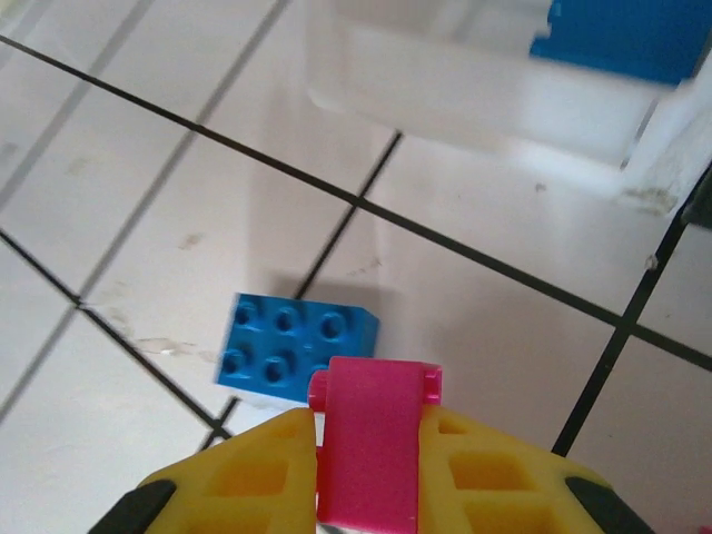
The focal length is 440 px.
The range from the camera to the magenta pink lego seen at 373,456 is 7.9cm.
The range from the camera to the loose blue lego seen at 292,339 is 14.1cm.
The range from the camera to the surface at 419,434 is 7.7cm.
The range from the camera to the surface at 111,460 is 17.2cm.
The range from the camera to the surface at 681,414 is 11.8cm.
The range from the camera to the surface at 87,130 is 24.2cm.
